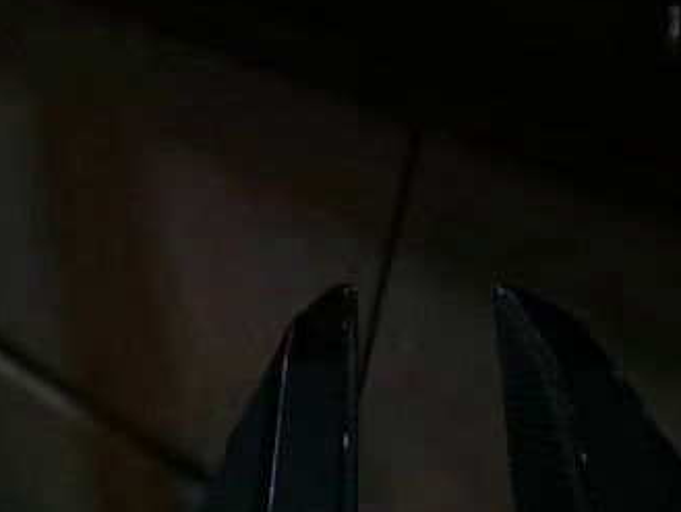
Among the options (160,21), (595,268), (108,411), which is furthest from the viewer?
(108,411)

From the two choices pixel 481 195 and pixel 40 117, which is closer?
pixel 481 195

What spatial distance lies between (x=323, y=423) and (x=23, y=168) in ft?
0.929

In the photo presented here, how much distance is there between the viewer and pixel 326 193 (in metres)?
0.253

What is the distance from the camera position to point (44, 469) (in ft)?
1.320

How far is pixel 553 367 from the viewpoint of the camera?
0.293 ft

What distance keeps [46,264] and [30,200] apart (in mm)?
28

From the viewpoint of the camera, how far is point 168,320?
12.39 inches

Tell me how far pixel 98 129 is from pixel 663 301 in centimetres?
20.0

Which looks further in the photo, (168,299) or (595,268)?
(168,299)

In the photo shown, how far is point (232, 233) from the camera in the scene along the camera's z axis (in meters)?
0.280

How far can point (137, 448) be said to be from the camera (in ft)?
1.164

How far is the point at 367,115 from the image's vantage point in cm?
23.4

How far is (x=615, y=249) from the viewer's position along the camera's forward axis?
210 mm

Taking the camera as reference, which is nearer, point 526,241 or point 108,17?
point 526,241

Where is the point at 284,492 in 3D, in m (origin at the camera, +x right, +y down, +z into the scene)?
(-0.005, 0.021, 0.075)

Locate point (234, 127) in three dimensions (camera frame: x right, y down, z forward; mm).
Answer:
(-34, -41, 263)

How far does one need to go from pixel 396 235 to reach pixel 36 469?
0.833 ft

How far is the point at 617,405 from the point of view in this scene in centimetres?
8.4

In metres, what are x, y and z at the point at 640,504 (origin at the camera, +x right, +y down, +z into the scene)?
(0.026, 0.022, 0.074)

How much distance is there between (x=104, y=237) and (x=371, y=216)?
0.122m

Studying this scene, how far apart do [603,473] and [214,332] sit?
0.238 m

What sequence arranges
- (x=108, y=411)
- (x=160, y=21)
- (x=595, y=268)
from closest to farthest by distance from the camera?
(x=595, y=268) < (x=160, y=21) < (x=108, y=411)
